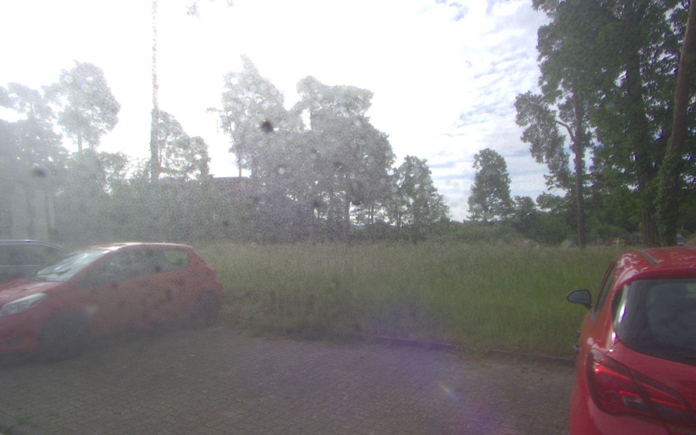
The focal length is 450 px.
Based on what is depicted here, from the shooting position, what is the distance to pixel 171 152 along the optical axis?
234ft

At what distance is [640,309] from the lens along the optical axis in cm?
229

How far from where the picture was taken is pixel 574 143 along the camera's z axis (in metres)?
40.7

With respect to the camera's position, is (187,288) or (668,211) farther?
(668,211)

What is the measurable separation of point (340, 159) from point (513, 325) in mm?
51716

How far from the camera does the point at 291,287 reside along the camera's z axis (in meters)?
8.97

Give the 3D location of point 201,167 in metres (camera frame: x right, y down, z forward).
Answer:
(-23.64, -7.69, 72.21)

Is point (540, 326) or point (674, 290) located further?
point (540, 326)

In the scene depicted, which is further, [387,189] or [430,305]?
[387,189]

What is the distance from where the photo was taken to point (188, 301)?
7533 mm

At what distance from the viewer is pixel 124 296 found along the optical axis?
21.3 feet

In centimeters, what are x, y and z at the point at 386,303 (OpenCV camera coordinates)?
(62, 136, 747)

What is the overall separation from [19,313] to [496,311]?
20.9ft

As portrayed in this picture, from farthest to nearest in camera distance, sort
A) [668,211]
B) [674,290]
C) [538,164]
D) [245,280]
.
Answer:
[538,164], [668,211], [245,280], [674,290]

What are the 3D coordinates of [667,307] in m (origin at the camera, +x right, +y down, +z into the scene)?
(1.60, 0.44, 2.39)

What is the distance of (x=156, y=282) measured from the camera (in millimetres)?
7019

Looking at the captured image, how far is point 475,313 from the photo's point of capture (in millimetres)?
6924

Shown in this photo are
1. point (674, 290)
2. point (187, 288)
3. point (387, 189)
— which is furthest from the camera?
point (387, 189)

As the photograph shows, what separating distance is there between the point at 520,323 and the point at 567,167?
41.1m

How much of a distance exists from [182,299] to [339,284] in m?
2.70

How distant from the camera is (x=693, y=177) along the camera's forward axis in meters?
25.7

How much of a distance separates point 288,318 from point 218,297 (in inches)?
55.9

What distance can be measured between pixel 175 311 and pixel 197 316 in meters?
0.48
